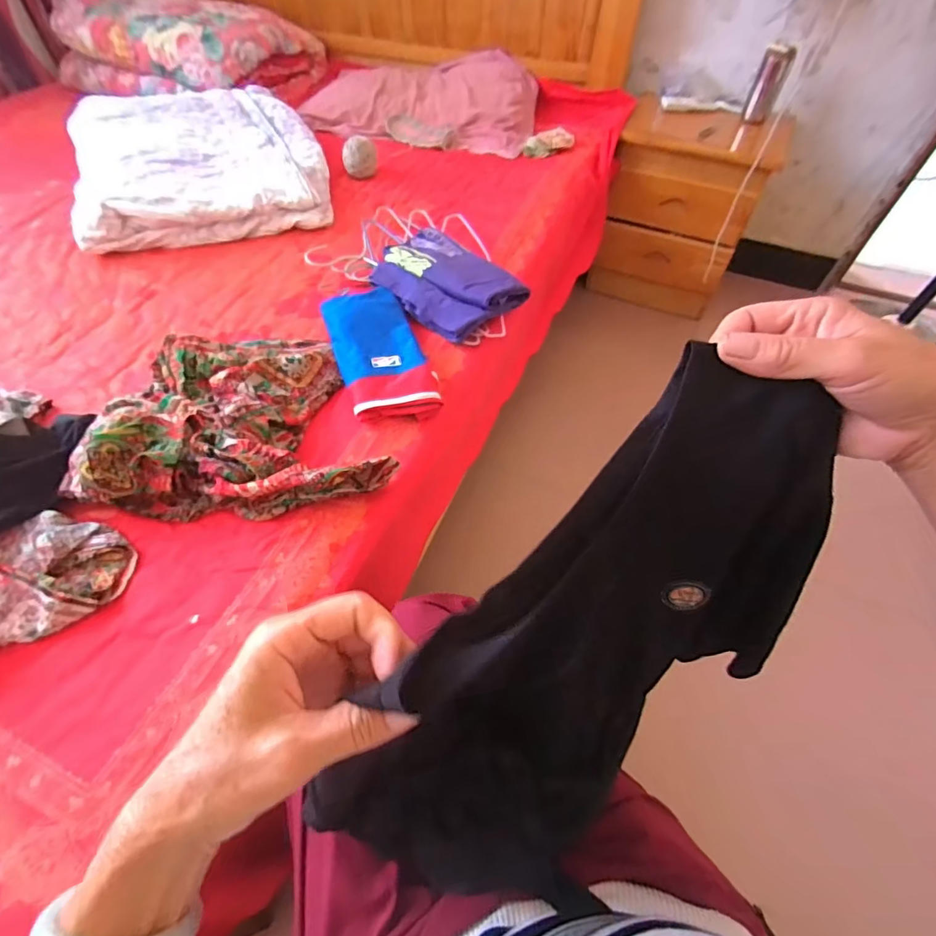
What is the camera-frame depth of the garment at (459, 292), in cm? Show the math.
Edges: (387, 246), (503, 315)
True size across the line of sight ≈ 25.1 cm
Size in pixels = √((503 − 387)² + (315 − 246)²) = 135 px
Focal length ≈ 460 px
Depth = focal length × true size ÷ size in pixels = 460 × 25.1 ÷ 135 = 85.5 cm
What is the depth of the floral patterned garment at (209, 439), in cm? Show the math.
Edges: (71, 453), (397, 466)
True size across the line of sight ≈ 45.4 cm
Size in pixels = √((397 − 71)² + (466 − 453)²) = 326 px
Depth = focal length × true size ÷ size in pixels = 460 × 45.4 ÷ 326 = 64.1 cm
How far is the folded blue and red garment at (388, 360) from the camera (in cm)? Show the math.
Edges: (359, 293), (402, 415)
True size across the line of sight ≈ 21.0 cm
Size in pixels = √((402 − 359)² + (415 − 293)²) = 129 px
Depth = focal length × true size ÷ size in pixels = 460 × 21.0 ÷ 129 = 74.9 cm
